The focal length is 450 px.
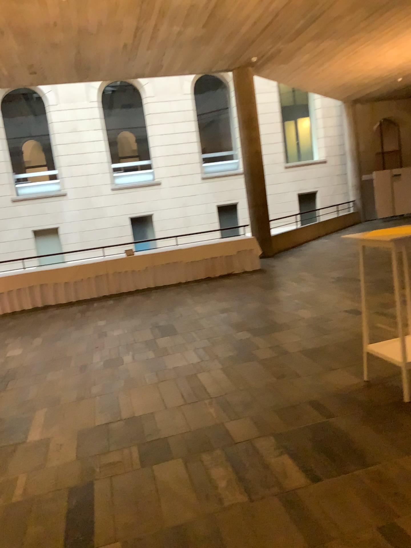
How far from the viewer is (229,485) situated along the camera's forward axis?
8.22 ft

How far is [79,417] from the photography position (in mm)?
3629

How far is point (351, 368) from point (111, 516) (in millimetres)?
2299

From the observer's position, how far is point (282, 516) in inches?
87.3

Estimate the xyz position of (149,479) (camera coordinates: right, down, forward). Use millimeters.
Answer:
(-320, 1239, 2664)

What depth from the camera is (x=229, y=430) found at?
3105 millimetres

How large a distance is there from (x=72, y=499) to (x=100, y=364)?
2.32 m

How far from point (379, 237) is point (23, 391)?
137 inches

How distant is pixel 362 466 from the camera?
2508 millimetres

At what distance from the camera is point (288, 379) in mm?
3809

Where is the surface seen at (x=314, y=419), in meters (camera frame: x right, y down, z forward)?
(0.75, 1.03, 3.09)

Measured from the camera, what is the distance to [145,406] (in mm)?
3660

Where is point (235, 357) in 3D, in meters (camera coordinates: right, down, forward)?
(0.31, 0.89, 4.50)

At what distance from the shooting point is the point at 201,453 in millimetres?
2859

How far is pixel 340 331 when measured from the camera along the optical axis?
15.5ft

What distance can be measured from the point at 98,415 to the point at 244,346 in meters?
1.74
